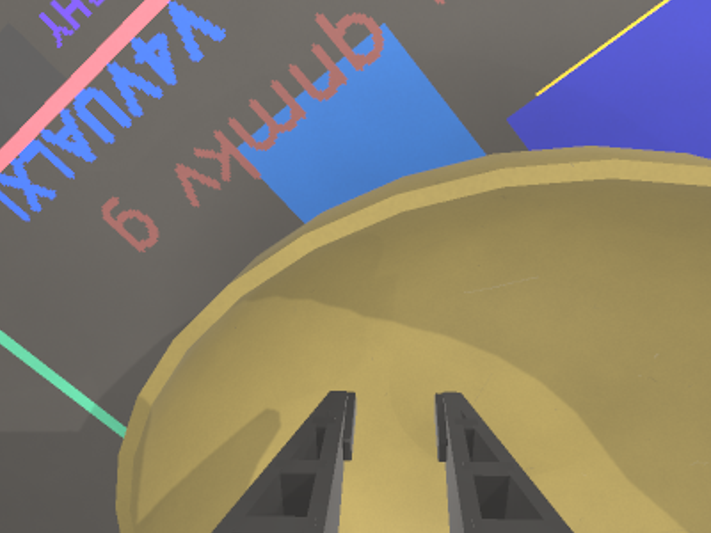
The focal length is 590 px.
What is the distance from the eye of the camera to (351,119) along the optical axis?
0.146 metres

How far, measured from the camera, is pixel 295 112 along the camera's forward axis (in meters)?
0.147

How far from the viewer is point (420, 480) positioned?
19.9 centimetres

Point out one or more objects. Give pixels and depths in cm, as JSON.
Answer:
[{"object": "bowl", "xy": [615, 381], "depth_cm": 17.4}]

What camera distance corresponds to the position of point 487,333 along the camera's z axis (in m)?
0.170

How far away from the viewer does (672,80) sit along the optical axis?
133mm

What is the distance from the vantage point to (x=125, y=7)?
0.139 metres

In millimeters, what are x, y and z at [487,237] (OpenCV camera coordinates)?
(34, -8, 150)

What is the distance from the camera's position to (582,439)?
18.6 cm

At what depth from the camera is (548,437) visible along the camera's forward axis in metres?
0.187
